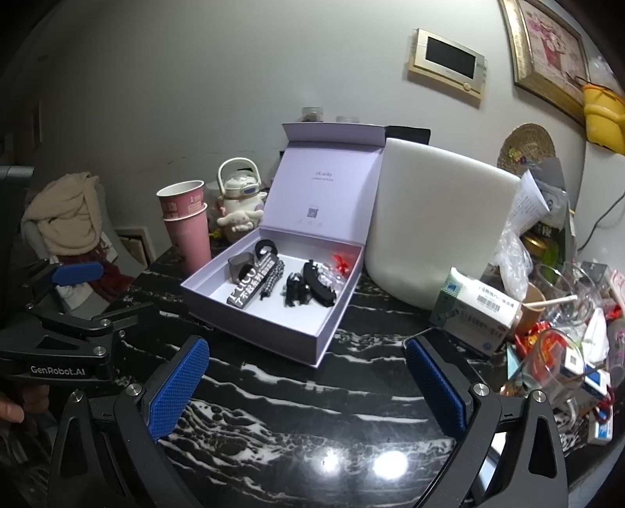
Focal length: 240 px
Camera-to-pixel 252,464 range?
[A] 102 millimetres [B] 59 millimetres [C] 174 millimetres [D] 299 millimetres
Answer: [C]
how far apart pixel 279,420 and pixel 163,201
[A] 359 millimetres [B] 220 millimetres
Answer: [A]
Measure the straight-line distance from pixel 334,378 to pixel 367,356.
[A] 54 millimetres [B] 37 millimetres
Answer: [A]
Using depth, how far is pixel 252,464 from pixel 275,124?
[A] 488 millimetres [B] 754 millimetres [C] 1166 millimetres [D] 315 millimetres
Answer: [B]
